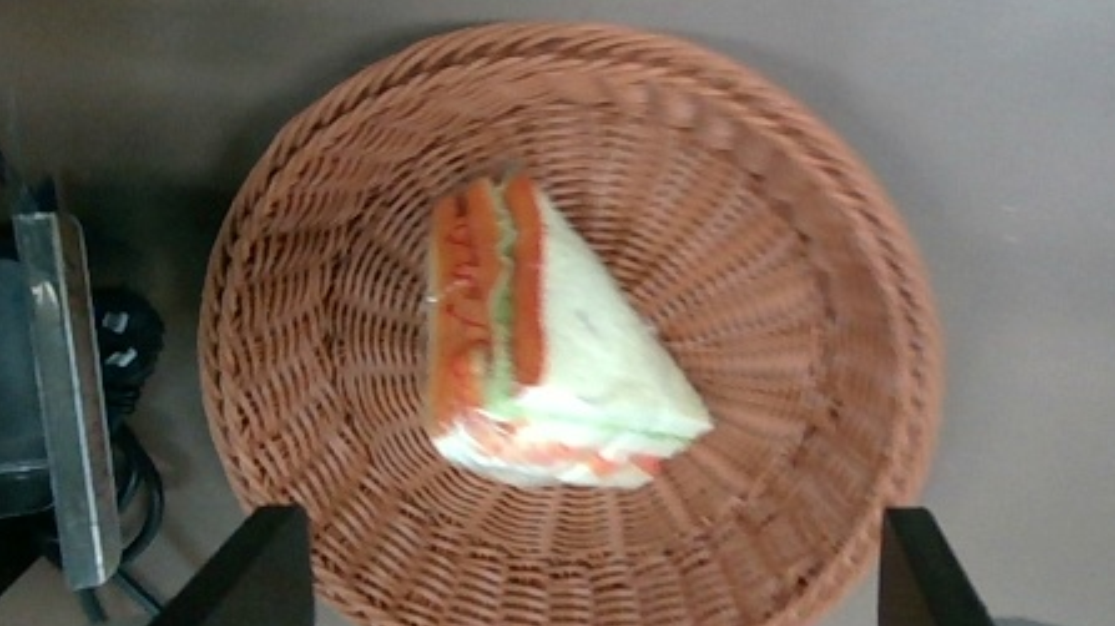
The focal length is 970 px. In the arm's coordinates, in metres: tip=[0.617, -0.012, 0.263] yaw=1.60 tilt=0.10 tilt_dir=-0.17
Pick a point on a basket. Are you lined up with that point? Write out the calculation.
Basket: pixel (744, 228)
Going straight down, the gripper lands at: (653, 184)
Error right in the image ≈ 0.037 m
Error up in the image ≈ -0.019 m
Image right, in the arm's axes = (cos(yaw), sin(yaw)) = (cos(1.60), sin(1.60)) = (-0.029, 1.000)
Image up, in the arm's axes = (-sin(yaw), cos(yaw)) = (-1.000, -0.029)
Move = error right × image right + error up × image up = 0.037 × (-0.029, 1.000) + (-0.019) × (-1.000, -0.029) = (0.018, 0.038) m
Goal = tip + move = (0.617, -0.012) + (0.018, 0.038) = (0.635, 0.026) m
Length of the move = √(0.018² + 0.038²) = 0.042 m
Lined up (within 0.02 m)? 0.042 ≥ 0.02, so no
